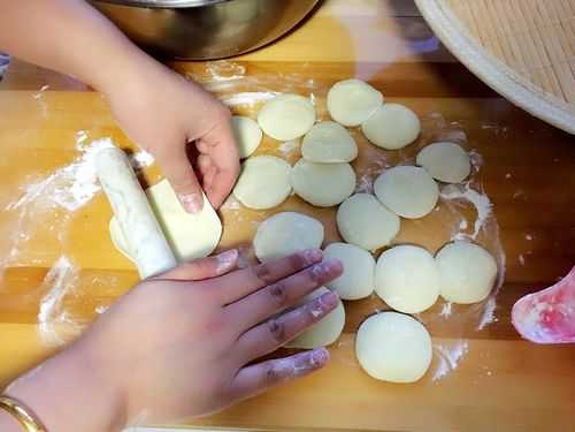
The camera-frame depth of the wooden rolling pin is 27.8 inches.
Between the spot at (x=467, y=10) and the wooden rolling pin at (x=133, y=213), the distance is 11.1 inches.
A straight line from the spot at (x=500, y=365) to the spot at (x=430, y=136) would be 7.6 inches long.
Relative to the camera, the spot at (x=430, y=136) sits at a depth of 30.7 inches.
